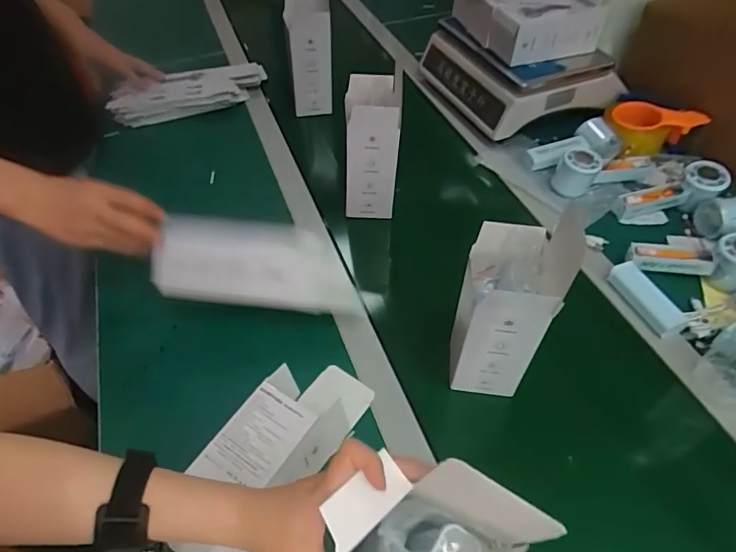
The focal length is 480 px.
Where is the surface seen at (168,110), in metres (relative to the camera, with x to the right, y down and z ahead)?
(-0.390, -0.323, 0.923)

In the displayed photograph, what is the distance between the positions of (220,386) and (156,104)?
1.994ft

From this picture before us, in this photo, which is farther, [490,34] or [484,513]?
[490,34]

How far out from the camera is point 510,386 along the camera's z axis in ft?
1.803

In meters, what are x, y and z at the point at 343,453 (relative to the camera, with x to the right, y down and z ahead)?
(-0.017, 0.120, 0.330)

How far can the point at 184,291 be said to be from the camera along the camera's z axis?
0.564 metres

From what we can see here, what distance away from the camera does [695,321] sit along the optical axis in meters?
0.626

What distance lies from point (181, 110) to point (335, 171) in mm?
351

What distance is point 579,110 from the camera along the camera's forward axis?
0.893 m

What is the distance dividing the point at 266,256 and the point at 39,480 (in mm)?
304

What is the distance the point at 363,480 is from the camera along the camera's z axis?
0.326m

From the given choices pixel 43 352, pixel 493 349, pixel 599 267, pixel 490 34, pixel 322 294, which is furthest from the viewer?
pixel 43 352

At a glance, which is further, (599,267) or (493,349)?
(599,267)

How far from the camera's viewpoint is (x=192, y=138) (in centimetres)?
95.3

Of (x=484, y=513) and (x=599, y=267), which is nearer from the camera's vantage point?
(x=484, y=513)

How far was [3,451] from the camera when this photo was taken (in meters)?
0.312

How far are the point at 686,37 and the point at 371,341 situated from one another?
0.866 metres

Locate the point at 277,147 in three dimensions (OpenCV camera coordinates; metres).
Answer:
(-0.166, -0.237, 0.877)

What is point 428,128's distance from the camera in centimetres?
103.0

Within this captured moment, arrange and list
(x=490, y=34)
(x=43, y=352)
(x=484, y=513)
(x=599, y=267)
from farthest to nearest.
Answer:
(x=43, y=352) → (x=490, y=34) → (x=599, y=267) → (x=484, y=513)

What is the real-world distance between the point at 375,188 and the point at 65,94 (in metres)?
0.647

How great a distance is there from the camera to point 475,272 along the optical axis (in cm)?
52.3

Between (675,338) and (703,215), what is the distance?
9.57 inches
